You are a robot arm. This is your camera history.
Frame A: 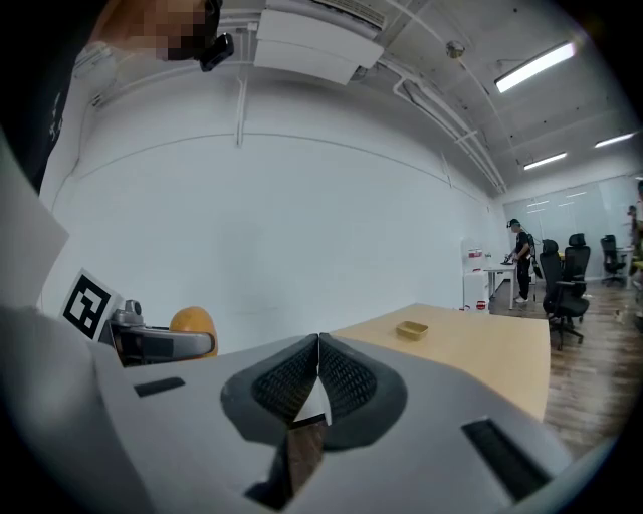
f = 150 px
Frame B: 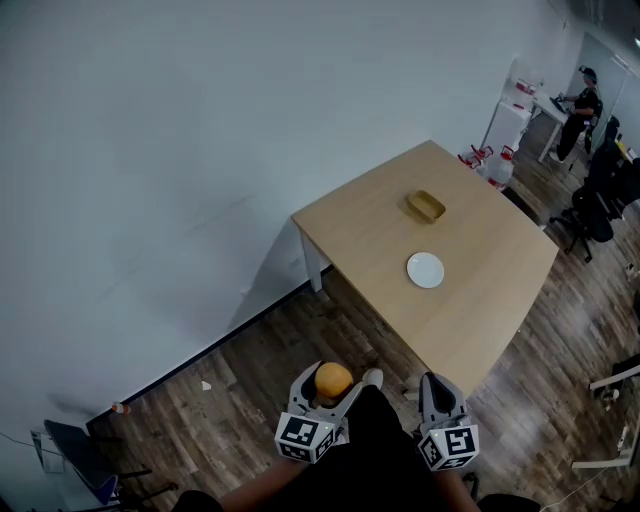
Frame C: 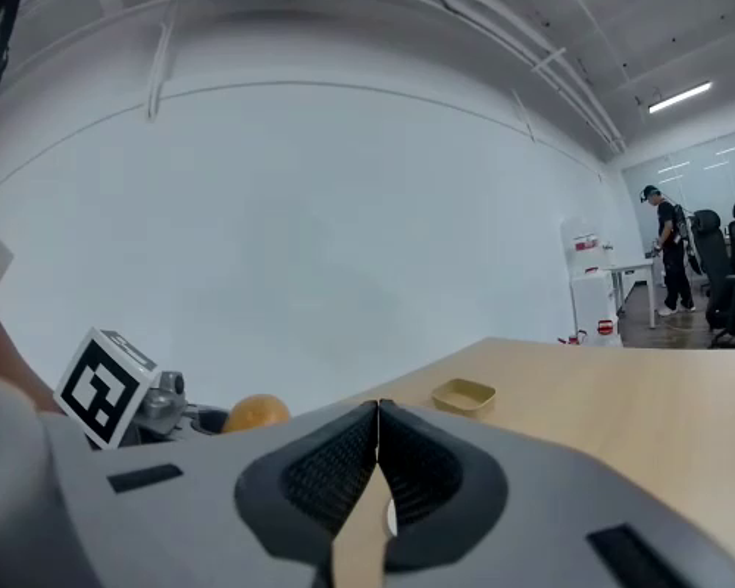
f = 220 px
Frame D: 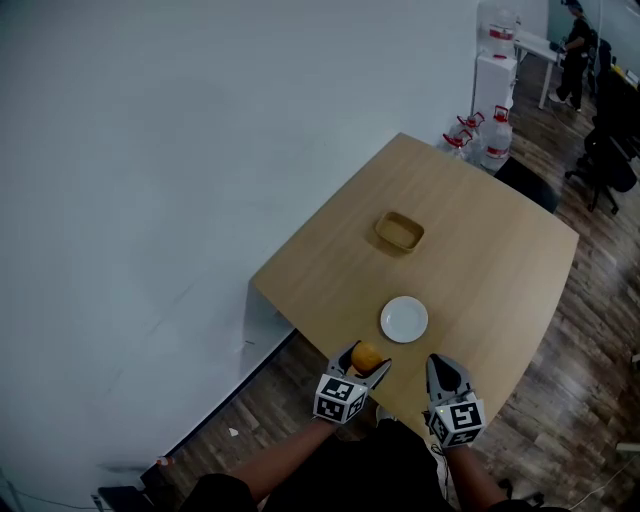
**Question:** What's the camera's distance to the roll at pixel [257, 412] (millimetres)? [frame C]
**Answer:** approximately 169 mm

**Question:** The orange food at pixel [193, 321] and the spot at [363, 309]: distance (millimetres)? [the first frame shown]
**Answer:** approximately 957 mm

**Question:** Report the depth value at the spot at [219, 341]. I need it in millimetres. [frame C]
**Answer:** approximately 614 mm

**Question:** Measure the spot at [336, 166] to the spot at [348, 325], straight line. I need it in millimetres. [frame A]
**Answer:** approximately 1073 mm

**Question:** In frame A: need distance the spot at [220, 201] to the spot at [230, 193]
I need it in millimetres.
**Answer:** approximately 70 mm

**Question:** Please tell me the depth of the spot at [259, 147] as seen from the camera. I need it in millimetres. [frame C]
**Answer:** approximately 670 mm

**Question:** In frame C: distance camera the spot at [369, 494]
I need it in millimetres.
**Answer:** approximately 312 mm

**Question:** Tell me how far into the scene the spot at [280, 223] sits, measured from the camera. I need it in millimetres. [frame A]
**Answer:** approximately 804 mm

